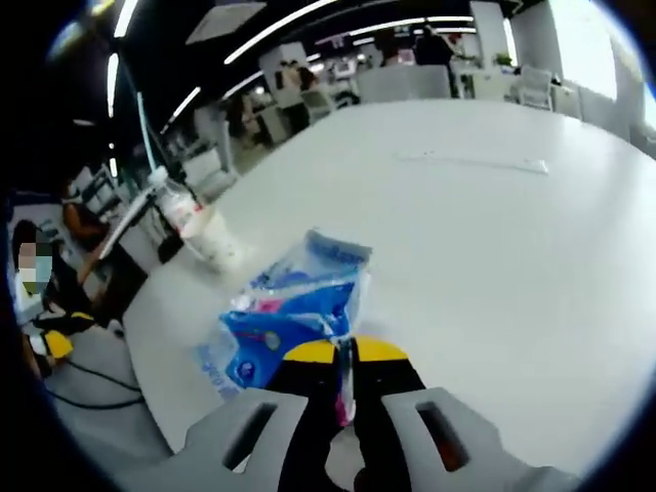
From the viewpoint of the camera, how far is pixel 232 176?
137.9 cm

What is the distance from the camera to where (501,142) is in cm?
32.9

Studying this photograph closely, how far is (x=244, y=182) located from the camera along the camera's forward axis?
546 millimetres

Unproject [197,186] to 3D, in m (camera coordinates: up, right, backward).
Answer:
(0.464, -1.211, -1.540)

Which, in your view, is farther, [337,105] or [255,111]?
[255,111]

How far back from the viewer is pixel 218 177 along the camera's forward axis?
57.85 inches

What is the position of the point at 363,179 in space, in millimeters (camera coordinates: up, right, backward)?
(102, 42, -357)

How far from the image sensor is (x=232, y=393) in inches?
5.65

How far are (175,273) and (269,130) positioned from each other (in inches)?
157.78

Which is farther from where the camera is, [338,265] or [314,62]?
[314,62]

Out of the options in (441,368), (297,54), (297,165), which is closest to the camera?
(441,368)

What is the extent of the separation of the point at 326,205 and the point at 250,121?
14.431ft

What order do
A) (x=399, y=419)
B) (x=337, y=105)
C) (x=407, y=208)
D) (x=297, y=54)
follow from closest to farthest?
(x=399, y=419), (x=407, y=208), (x=337, y=105), (x=297, y=54)

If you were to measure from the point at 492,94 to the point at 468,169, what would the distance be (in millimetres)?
2897

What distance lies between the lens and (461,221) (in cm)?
22.7

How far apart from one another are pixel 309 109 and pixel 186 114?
3060mm

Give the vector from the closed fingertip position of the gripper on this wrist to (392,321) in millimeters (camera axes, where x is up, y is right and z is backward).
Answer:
(-15, 35, -47)

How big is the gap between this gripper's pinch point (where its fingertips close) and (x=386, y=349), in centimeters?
4.2

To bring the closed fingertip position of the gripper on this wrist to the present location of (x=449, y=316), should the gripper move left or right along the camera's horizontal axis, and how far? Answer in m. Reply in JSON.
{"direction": "right", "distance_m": 0.082}

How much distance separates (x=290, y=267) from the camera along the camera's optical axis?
24.5 cm

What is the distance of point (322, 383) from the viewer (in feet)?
0.217

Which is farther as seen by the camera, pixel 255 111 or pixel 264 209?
pixel 255 111

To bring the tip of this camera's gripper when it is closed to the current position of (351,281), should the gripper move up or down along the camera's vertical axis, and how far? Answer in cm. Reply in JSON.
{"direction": "up", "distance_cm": 2.8}

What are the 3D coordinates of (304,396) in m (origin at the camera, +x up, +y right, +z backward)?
(-0.052, -0.011, -0.059)

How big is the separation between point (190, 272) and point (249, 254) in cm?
14.5

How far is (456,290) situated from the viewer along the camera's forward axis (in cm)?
17.3

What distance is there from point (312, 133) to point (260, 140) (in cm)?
392.5
